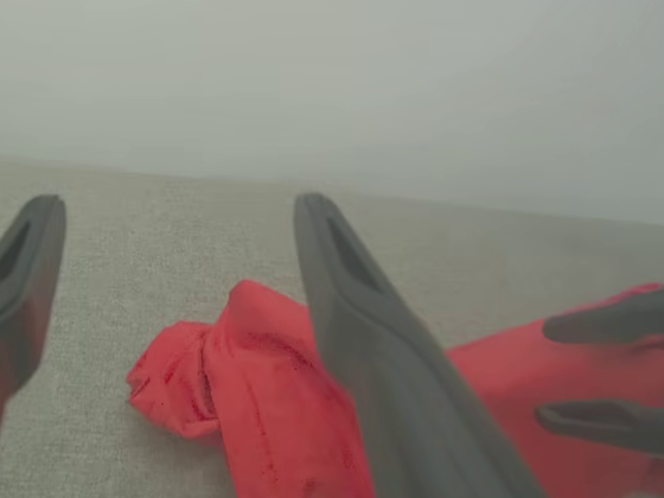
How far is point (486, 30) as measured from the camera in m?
0.644

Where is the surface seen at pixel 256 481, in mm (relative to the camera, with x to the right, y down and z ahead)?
(-28, 85, 222)

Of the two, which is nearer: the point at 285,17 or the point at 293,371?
the point at 293,371

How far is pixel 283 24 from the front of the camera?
580 mm

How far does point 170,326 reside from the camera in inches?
11.27

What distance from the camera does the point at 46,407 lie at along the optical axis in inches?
9.73

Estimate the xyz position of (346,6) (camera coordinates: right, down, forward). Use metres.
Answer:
(0.017, -0.249, 0.588)

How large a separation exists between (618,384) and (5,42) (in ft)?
1.850

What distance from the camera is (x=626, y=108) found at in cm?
74.6

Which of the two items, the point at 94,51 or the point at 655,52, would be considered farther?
the point at 655,52

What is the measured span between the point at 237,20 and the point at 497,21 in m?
0.279

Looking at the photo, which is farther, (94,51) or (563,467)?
(94,51)

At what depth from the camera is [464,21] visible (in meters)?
0.632

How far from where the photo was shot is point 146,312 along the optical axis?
313 millimetres

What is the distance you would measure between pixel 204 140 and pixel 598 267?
0.387 meters

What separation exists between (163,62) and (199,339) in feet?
1.277

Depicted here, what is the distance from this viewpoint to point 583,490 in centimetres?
26.6

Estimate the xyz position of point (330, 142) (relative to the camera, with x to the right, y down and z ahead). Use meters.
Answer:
(-0.003, -0.121, 0.671)

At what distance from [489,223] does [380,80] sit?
0.212 metres

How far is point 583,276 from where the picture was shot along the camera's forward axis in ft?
1.574

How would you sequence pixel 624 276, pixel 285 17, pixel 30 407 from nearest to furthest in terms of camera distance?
pixel 30 407 → pixel 624 276 → pixel 285 17

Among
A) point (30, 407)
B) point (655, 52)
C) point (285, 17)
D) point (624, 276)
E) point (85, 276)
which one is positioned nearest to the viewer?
point (30, 407)

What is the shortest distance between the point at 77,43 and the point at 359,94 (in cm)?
31.0
